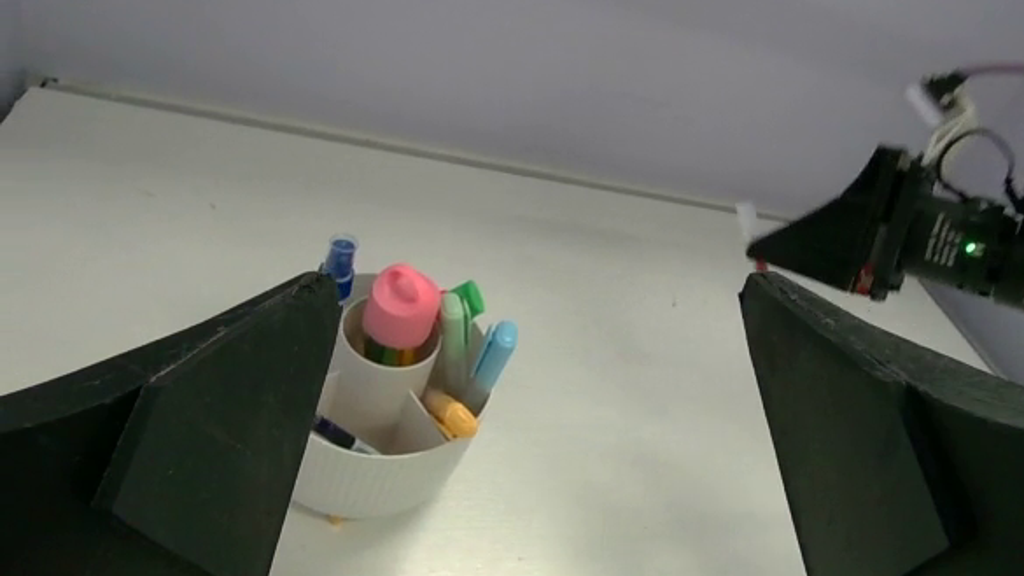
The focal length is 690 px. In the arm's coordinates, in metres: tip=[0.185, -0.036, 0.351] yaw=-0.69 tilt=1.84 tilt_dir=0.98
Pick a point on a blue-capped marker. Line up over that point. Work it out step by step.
Blue-capped marker: pixel (499, 344)
Spot straight below the gripper: below the picture
Gap right in the picture ~ 0.037 m
Gap up in the picture ~ 0.183 m
Picture right, in the arm's axes = (cos(yaw), sin(yaw)) = (cos(-0.69), sin(-0.69)) = (0.771, -0.637)
Picture up, in the arm's axes = (-sin(yaw), cos(yaw)) = (0.637, 0.771)
Move = gap right * picture right + gap up * picture up = 0.037 * (0.771, -0.637) + 0.183 * (0.637, 0.771) = (0.145, 0.118) m
New position = tip + move = (0.185, -0.036) + (0.145, 0.118) = (0.330, 0.082) m
Length of the move = sqrt(0.145**2 + 0.118**2) = 0.187 m
Lined up before the move (within 0.02 m)? 0.187 >= 0.02, so no
